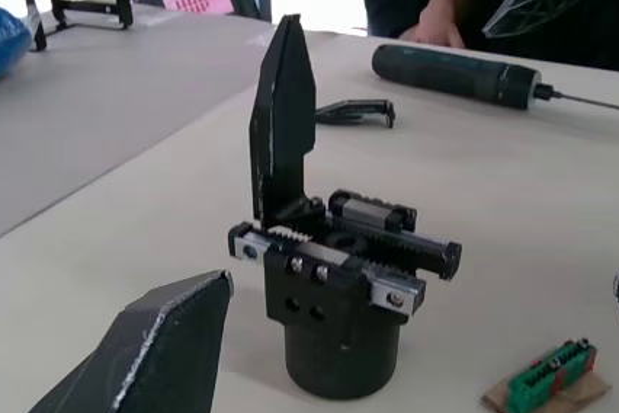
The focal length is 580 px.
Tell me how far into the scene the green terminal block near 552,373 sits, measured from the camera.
The range from the camera to the green terminal block near 552,373 is 23.0 centimeters.

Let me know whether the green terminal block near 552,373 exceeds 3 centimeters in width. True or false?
false

